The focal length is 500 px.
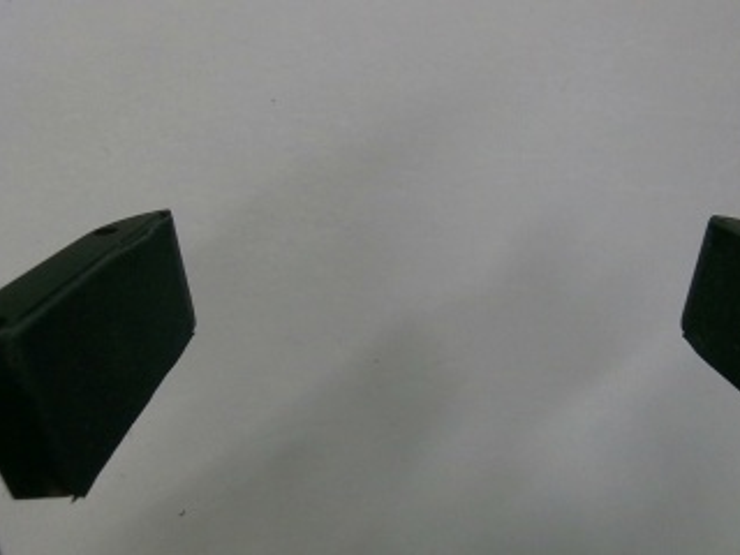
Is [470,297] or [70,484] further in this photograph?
[470,297]

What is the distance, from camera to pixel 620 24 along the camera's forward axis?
19.3 cm

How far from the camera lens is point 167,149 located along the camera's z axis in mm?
185

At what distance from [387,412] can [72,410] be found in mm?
91

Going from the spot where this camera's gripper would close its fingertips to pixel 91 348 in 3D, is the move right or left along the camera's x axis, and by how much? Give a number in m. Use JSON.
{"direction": "left", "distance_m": 0.049}

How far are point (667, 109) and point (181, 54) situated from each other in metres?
0.187

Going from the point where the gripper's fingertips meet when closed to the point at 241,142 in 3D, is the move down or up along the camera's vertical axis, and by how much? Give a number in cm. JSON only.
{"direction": "up", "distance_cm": 4.4}

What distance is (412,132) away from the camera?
0.590 ft

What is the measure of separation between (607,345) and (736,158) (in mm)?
87

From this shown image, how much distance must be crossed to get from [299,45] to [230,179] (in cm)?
6.5

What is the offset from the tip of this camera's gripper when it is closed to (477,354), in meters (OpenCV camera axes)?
(0.019, 0.028, 0.040)

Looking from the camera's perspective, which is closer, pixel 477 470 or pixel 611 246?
pixel 477 470

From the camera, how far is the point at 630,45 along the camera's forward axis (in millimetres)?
188

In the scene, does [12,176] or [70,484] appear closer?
[70,484]

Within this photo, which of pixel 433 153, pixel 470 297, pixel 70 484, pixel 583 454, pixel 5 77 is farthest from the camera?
pixel 5 77

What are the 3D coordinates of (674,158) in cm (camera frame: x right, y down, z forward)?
(10.7, -4.2, 16.7)

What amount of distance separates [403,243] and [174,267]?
8.8 cm

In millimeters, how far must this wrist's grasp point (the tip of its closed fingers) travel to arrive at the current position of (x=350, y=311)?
55

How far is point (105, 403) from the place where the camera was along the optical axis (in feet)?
0.233

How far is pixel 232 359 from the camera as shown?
0.503ft

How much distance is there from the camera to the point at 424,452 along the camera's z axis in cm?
13.8

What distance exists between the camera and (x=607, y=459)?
0.133 m

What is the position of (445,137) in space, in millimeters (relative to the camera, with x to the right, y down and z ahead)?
(27, -50, 178)

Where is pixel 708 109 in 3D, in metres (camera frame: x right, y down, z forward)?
(0.124, -0.062, 0.174)

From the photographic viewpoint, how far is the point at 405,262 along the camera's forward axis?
0.526 ft

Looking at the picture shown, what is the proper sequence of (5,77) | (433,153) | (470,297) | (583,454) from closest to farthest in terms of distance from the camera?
(583,454) → (470,297) → (433,153) → (5,77)

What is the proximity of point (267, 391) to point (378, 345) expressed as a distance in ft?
0.114
